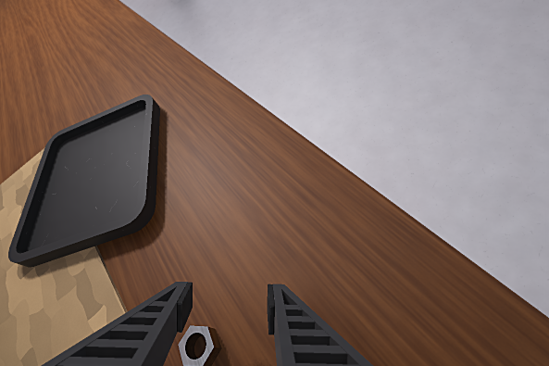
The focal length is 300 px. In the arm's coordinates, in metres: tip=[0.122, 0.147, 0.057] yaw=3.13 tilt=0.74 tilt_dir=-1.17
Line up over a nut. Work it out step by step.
Nut: pixel (191, 343)
Going straight down, the gripper lands at: (249, 306)
Offset right in the image ≈ -0.028 m
Offset up in the image ≈ -0.016 m
Image right, in the arm's axes = (cos(yaw), sin(yaw)) = (cos(3.13), sin(3.13)) = (-1.000, 0.012)
Image up, in the arm's axes = (-sin(yaw), cos(yaw)) = (-0.012, -1.000)
Move = offset right × image right + offset up × image up = -0.028 × (-1.000, 0.012) + (-0.016) × (-0.012, -1.000) = (0.028, 0.016) m
New position = tip + move = (0.122, 0.147) + (0.028, 0.016) = (0.150, 0.163) m
Length of the move = √(0.028² + 0.016²) = 0.032 m
Lined up already (within 0.02 m)? 0.032 ≥ 0.02, so no
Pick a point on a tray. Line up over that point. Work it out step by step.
Tray: pixel (92, 184)
Going straight down, the gripper lands at: (249, 306)
Offset right in the image ≈ -0.129 m
Offset up in the image ≈ 0.090 m
Image right, in the arm's axes = (cos(yaw), sin(yaw)) = (cos(3.13), sin(3.13)) = (-1.000, 0.012)
Image up, in the arm's axes = (-sin(yaw), cos(yaw)) = (-0.012, -1.000)
Move = offset right × image right + offset up × image up = -0.129 × (-1.000, 0.012) + 0.090 × (-0.012, -1.000) = (0.128, -0.092) m
New position = tip + move = (0.122, 0.147) + (0.128, -0.092) = (0.250, 0.055) m
Length of the move = √(0.128² + (-0.092)²) = 0.158 m
Lined up already (within 0.02 m)? 0.158 ≥ 0.02, so no
